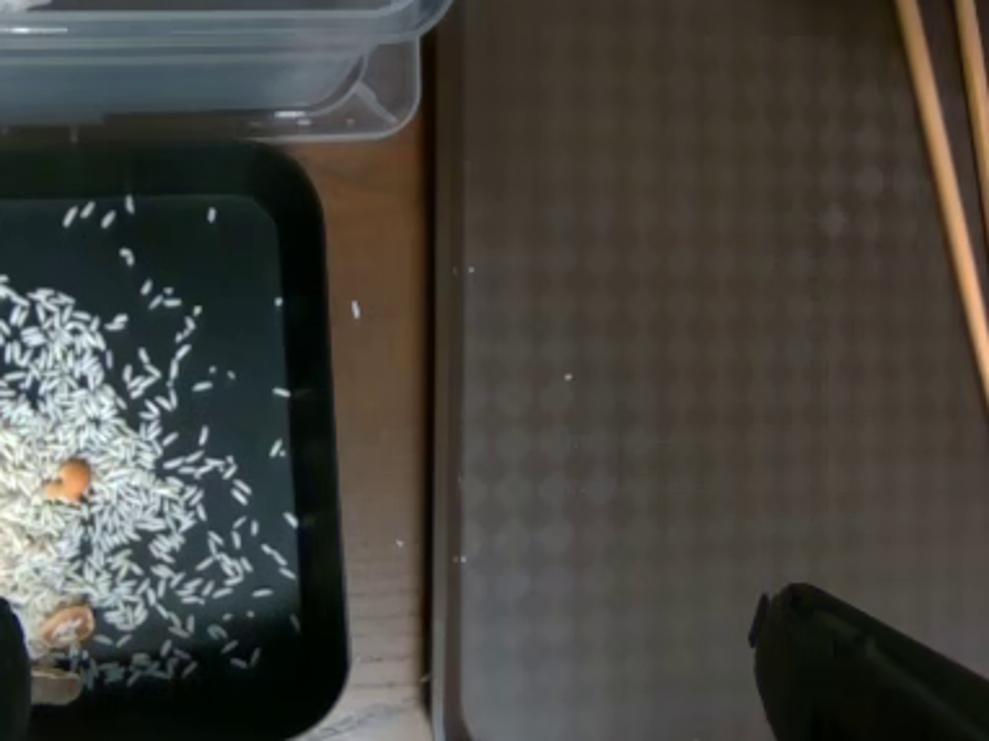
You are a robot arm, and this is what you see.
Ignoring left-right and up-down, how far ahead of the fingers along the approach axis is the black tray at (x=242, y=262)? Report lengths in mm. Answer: 205 mm
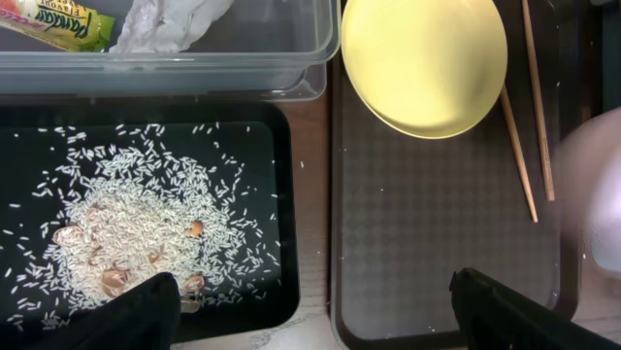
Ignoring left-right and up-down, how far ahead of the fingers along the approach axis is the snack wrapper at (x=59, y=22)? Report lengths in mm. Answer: 200 mm
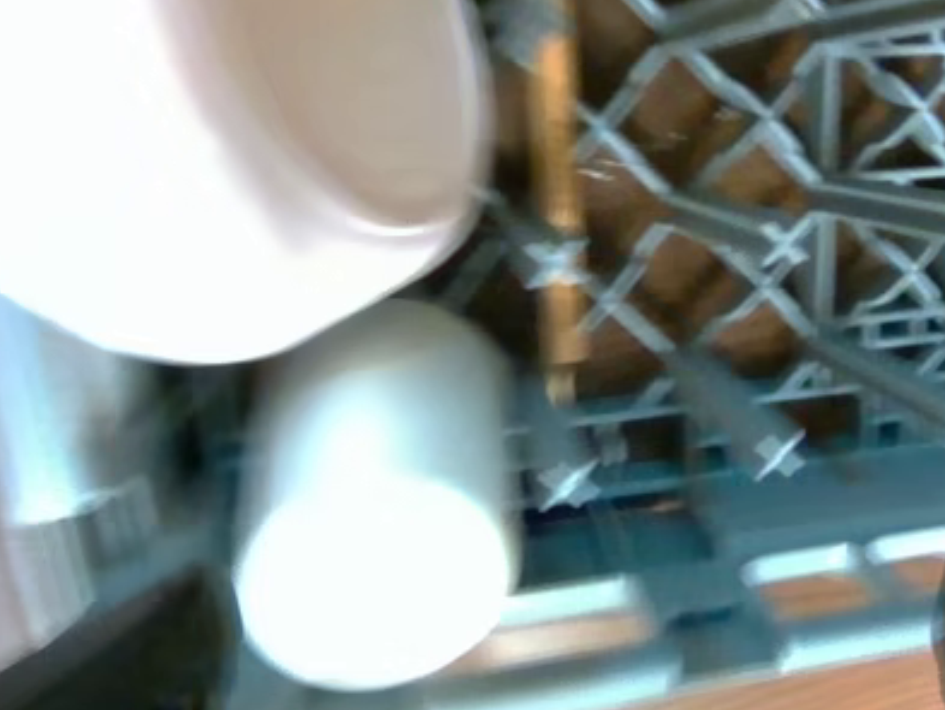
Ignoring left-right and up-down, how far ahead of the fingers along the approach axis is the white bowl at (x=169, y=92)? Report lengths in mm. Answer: 48 mm
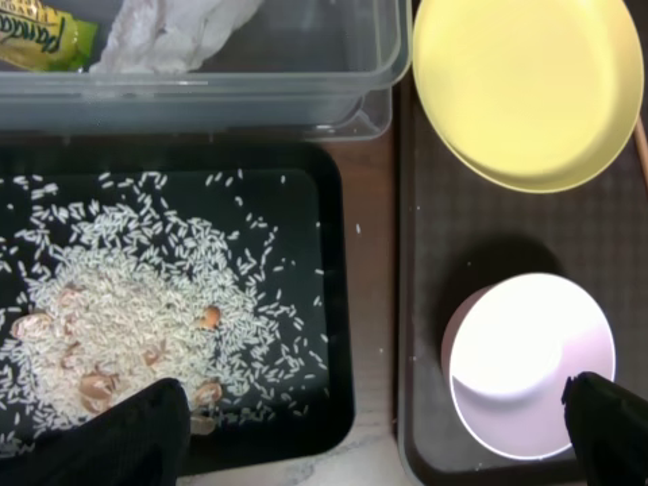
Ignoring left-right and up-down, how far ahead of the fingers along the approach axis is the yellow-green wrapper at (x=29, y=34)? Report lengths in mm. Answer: 200 mm
